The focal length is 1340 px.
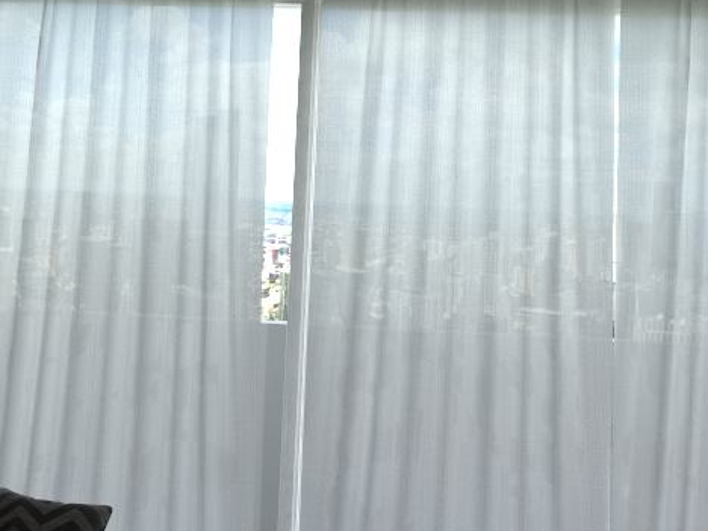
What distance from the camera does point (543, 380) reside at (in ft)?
16.4

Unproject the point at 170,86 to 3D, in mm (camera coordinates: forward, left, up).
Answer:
(5138, 715, 694)

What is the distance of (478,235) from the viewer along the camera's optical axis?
501 cm

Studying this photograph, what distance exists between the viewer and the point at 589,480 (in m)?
4.97

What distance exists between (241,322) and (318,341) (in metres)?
0.31

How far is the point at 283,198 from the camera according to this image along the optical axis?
5.20 m

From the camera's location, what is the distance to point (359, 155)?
16.4ft

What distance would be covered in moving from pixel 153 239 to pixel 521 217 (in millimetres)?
1386

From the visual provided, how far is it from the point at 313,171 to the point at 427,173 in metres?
0.48

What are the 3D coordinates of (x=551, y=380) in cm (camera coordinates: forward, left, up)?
(494, -71, -41)

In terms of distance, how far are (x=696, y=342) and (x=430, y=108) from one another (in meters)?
1.27

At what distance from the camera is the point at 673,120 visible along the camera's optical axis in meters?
4.90

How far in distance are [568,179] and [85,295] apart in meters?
1.87

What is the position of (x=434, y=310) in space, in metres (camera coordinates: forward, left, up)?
(5.03, -0.30, -0.16)

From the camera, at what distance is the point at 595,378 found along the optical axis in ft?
16.3

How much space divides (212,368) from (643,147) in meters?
1.80

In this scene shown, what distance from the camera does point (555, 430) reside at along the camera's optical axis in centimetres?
494

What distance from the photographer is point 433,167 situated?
498 centimetres
